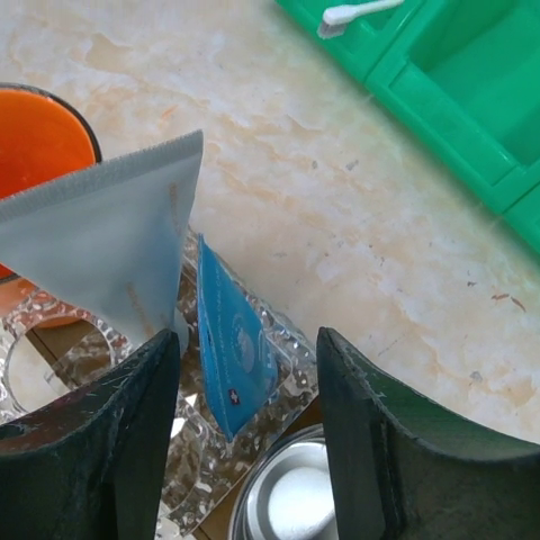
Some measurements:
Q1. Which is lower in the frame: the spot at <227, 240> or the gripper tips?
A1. the gripper tips

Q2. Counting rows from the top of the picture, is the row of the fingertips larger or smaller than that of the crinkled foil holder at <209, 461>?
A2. smaller

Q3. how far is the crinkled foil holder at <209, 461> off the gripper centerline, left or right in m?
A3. 0.014 m to the left

